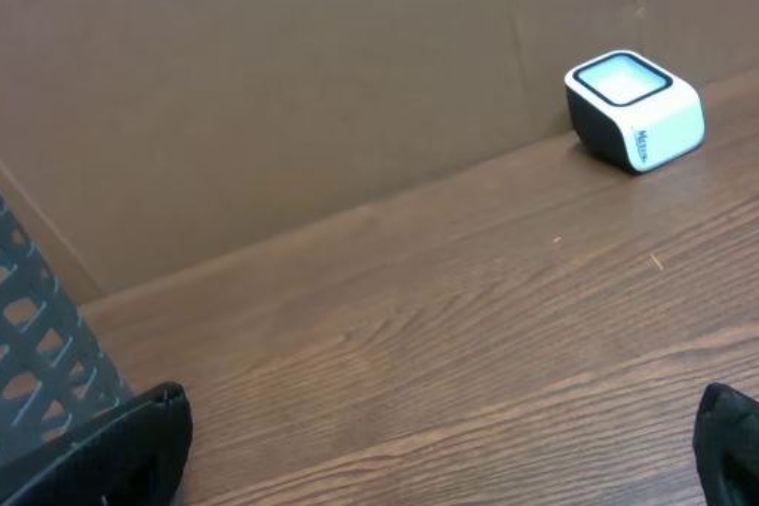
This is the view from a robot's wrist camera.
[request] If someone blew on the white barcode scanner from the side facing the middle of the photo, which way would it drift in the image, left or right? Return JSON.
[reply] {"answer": "right"}
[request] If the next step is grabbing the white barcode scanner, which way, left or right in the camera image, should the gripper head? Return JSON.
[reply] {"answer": "right"}
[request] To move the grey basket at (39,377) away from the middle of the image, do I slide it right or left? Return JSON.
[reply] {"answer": "left"}
